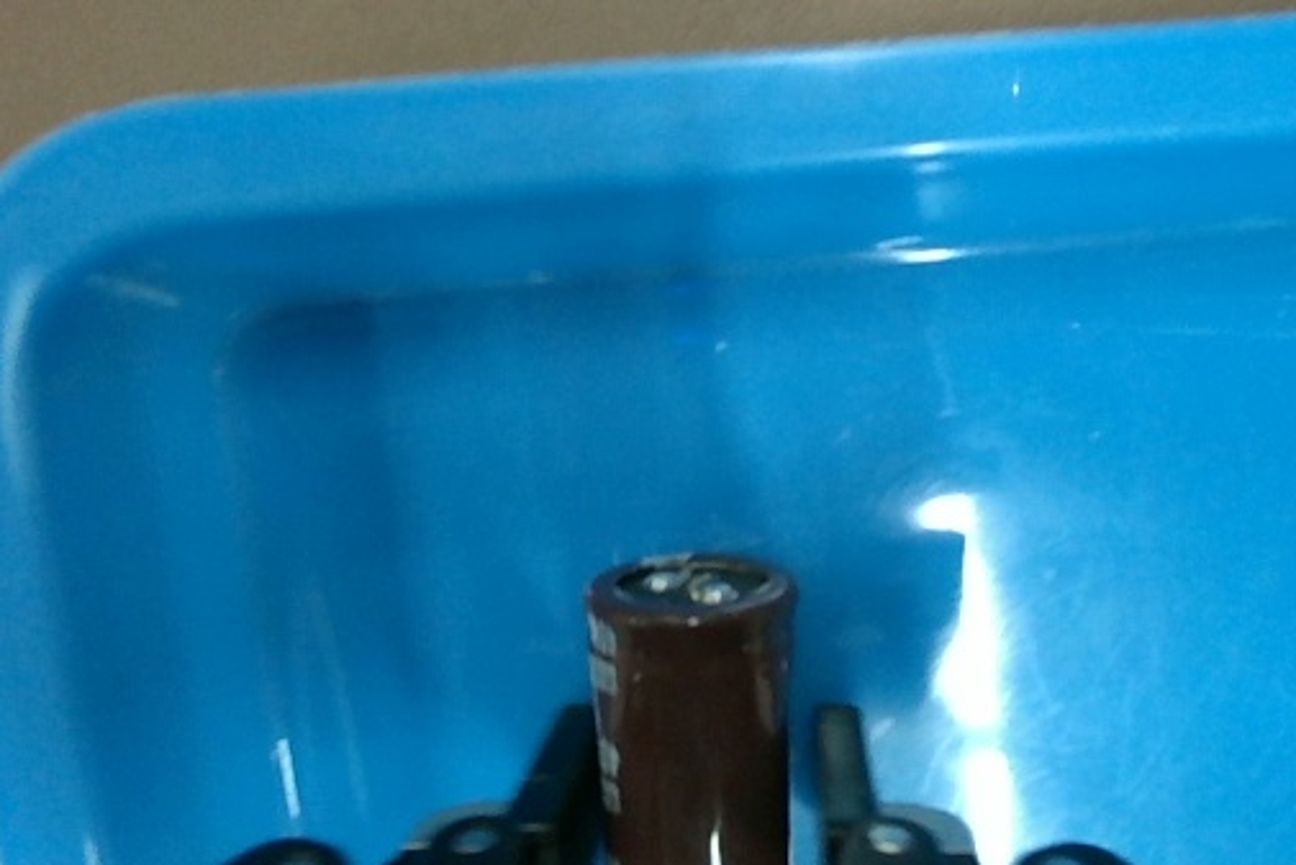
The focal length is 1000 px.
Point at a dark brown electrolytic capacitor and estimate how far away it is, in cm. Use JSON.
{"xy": [689, 630], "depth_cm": 11.7}
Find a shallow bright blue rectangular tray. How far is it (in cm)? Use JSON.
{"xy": [1127, 365], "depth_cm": 15.1}
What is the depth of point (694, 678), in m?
0.117
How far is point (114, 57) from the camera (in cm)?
14.1
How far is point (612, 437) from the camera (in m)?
0.148
